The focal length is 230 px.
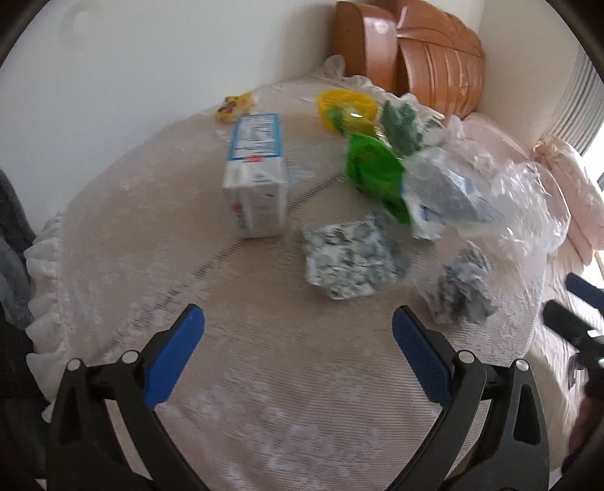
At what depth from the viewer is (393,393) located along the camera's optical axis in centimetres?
14.1

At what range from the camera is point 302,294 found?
0.18m

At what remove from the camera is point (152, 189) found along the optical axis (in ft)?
0.80

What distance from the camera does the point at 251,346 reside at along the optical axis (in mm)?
161

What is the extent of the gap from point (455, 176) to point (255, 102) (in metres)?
0.28

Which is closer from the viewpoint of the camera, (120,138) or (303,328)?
(303,328)

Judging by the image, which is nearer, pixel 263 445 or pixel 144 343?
pixel 263 445

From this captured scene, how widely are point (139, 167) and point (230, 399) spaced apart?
0.32 metres

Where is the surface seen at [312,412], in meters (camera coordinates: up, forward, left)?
(-0.120, 0.137, -0.010)

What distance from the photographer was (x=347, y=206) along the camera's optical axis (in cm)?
22.5

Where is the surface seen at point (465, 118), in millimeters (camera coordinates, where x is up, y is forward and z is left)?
(749, 950, -987)

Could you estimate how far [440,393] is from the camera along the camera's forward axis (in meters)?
0.06

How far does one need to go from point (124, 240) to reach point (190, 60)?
306 mm

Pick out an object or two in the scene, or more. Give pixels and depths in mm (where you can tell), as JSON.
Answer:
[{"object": "lace cloth", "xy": [151, 246]}, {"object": "clear plastic bag", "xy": [521, 204]}, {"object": "small yellow wrapper", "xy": [236, 106], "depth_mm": 294}, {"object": "yellow packet", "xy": [345, 109], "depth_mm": 228}]

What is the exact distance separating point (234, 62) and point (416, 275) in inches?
17.37

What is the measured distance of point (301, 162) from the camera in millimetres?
256

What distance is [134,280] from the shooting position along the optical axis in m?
0.18

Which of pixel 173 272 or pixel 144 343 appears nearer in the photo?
pixel 144 343
